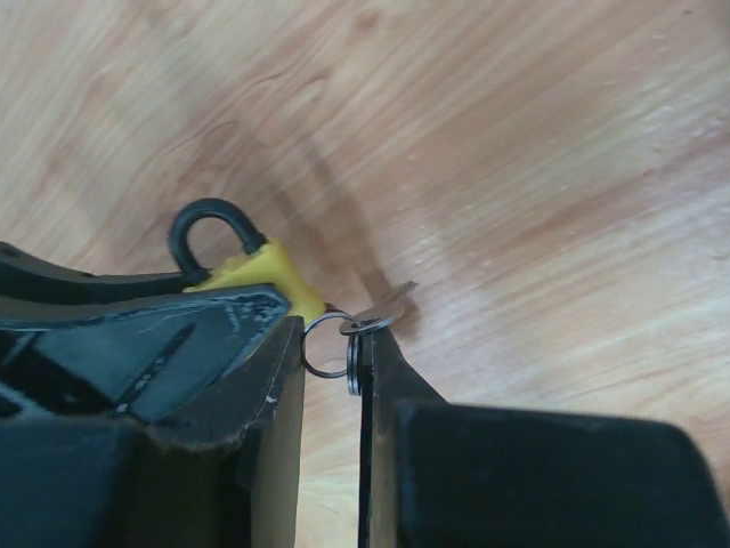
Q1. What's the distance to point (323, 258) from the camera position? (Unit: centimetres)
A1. 23.4 cm or so.

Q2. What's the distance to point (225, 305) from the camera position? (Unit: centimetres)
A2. 17.6 cm or so.

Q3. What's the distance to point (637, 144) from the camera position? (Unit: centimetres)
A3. 17.4 cm or so.

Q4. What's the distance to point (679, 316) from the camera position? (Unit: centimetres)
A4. 17.9 cm or so.

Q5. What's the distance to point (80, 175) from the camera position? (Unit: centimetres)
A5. 29.3 cm or so.

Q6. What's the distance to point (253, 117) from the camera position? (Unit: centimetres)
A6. 23.4 cm or so.

